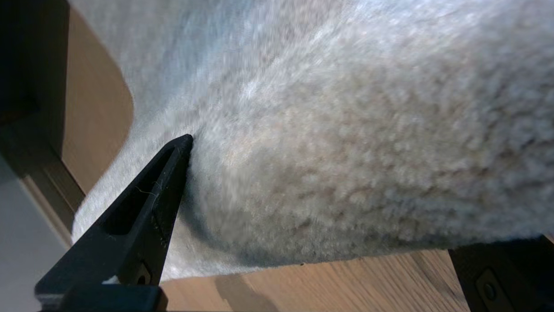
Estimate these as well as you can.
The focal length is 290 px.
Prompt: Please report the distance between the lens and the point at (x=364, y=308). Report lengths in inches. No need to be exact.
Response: 10in

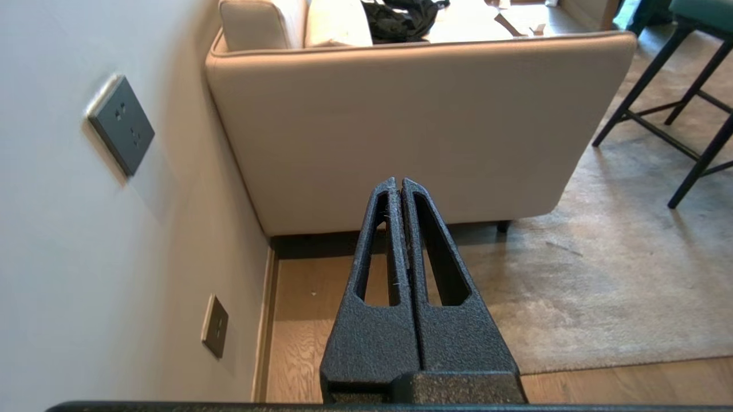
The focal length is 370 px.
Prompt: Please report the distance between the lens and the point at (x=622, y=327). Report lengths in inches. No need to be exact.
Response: 40in

